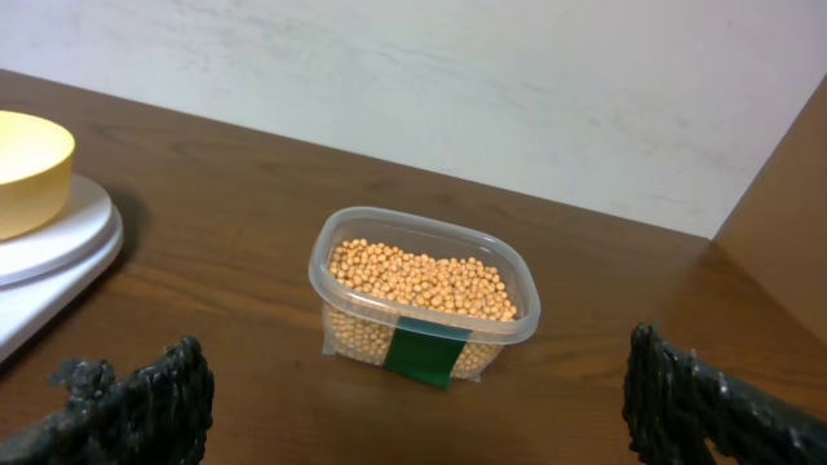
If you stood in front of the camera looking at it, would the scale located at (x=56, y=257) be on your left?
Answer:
no
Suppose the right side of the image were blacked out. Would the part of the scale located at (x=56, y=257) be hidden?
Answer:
no
